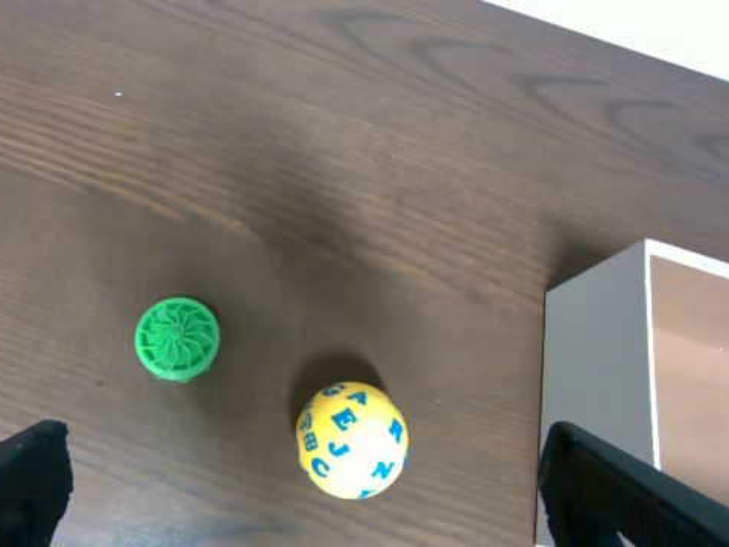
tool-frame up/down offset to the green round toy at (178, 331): 95 millimeters down.
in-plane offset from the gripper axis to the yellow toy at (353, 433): 30 millimeters right, then 122 millimeters down.
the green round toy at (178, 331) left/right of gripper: Left.
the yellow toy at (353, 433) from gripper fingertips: 181 millimeters.
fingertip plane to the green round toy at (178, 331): 190 millimeters.
